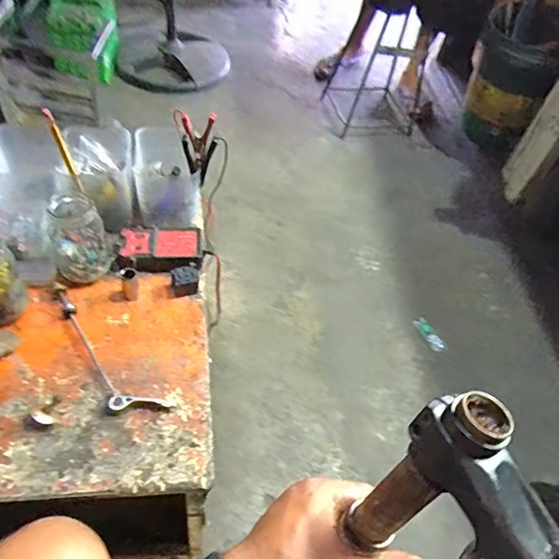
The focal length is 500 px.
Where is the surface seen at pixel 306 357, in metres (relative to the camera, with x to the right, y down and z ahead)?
(0.060, 0.182, 1.152)

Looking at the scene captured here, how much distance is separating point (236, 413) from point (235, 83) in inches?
48.87

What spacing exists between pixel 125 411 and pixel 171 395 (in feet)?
0.170

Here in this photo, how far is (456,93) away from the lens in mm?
1999

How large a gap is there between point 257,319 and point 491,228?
0.811 m

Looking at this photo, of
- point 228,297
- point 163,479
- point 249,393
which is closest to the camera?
point 163,479

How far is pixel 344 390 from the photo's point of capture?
111.8cm

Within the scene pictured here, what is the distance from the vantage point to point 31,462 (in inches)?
18.83

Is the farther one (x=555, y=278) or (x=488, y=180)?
(x=488, y=180)

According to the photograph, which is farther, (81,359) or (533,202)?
(533,202)

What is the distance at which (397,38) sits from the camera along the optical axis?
181.2 cm

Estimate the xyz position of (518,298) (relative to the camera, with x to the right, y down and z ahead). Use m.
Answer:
(0.664, 0.058, 1.435)

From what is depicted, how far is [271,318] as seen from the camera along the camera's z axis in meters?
1.214

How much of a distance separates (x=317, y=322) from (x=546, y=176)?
76.7cm

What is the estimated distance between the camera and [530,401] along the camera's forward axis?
115.4 centimetres

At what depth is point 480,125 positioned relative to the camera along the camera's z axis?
1695 millimetres

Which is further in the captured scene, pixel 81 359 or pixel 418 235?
pixel 418 235

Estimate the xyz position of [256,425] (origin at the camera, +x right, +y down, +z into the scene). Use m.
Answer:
(-0.050, 0.311, 1.047)

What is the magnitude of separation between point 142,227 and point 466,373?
0.845 m

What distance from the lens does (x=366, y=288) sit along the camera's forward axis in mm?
1318

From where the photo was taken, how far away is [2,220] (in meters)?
0.617

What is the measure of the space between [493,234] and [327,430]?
0.862m

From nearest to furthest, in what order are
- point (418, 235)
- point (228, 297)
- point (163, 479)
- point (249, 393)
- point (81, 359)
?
1. point (163, 479)
2. point (81, 359)
3. point (249, 393)
4. point (228, 297)
5. point (418, 235)
